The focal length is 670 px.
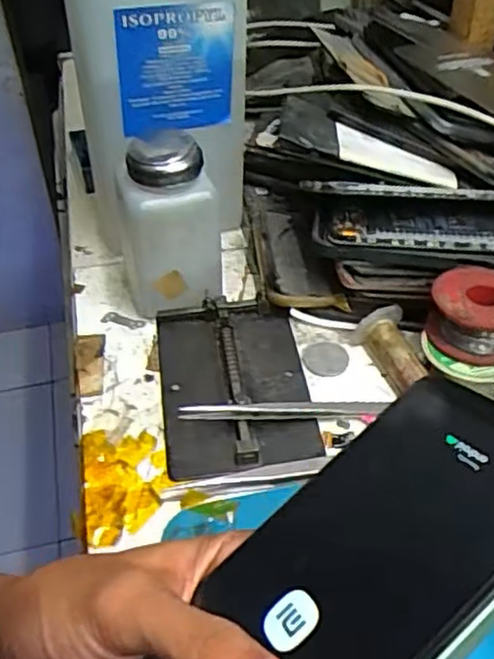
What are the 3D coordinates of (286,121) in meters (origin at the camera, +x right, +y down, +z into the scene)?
(0.025, -0.132, 0.421)

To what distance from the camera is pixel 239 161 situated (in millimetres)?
450

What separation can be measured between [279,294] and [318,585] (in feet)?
0.771

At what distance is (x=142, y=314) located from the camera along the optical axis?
0.411 metres

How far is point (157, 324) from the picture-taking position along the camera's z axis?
40.8 centimetres

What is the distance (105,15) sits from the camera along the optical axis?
1.206ft

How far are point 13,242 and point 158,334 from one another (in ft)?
4.275

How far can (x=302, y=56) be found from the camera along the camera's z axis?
58.4 centimetres

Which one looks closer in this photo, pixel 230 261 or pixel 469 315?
pixel 469 315

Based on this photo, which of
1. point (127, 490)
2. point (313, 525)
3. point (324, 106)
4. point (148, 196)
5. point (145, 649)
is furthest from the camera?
point (324, 106)

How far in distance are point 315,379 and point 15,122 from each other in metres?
1.246

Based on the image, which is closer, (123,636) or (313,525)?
(123,636)

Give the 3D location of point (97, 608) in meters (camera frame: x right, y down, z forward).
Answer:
(-0.041, 0.077, 0.185)

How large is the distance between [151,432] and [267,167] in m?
0.220

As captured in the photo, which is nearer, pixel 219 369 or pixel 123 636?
pixel 123 636

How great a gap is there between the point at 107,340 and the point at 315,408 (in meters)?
0.136

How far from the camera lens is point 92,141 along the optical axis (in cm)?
47.4

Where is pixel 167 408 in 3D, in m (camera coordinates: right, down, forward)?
(-0.043, 0.043, 0.364)

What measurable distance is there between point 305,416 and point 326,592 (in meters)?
0.167

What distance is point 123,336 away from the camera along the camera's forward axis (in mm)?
404

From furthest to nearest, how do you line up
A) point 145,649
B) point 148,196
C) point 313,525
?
1. point 148,196
2. point 313,525
3. point 145,649

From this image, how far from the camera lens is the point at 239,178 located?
464 mm

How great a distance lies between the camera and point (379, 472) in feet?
0.682
